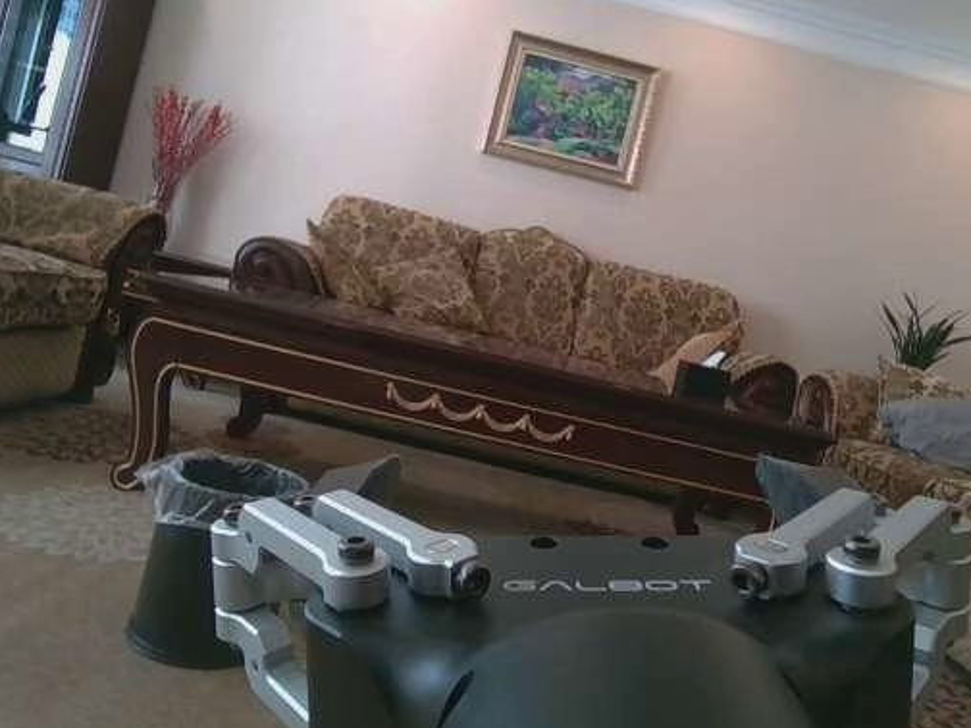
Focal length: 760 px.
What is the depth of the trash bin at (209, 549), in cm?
116.8
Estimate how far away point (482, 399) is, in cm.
178.4
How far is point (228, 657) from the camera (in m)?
1.05
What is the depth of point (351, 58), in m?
3.83
